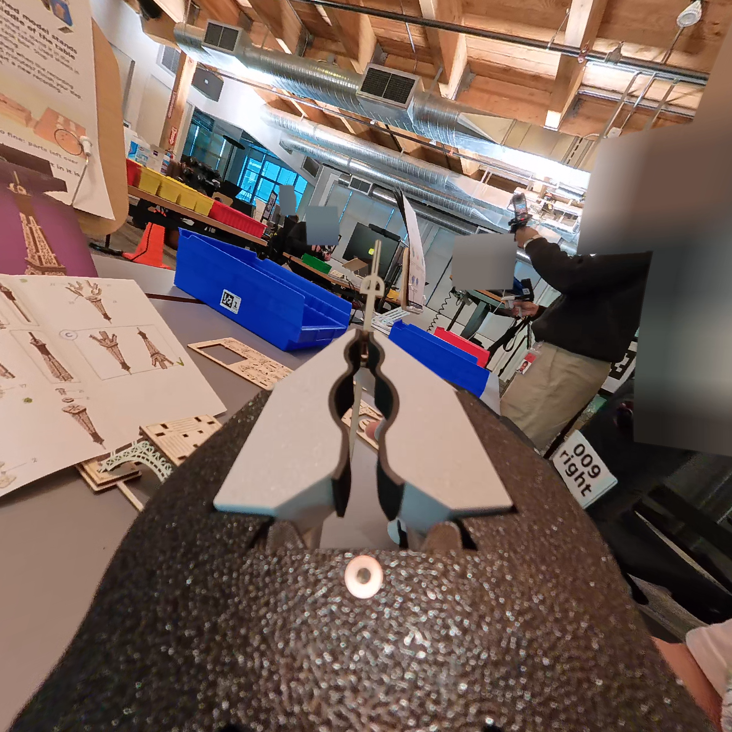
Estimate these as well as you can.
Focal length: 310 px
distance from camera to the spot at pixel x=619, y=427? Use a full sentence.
In camera coordinates, the spot at pixel x=619, y=427 has a depth of 177 mm.
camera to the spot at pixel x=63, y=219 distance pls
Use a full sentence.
Along the camera's viewing axis, the spot at pixel x=63, y=219 is 276 mm out.
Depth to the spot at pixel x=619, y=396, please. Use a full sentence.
The camera sees the spot at pixel x=619, y=396 at a depth of 182 mm.
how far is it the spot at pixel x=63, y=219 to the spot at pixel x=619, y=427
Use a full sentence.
The spot at pixel x=63, y=219 and the spot at pixel x=619, y=427 sit about 460 mm from each other.
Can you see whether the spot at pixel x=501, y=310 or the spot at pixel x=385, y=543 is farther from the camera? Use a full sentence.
Comparing the spot at pixel x=501, y=310 with the spot at pixel x=385, y=543, the object at greater depth is the spot at pixel x=501, y=310.
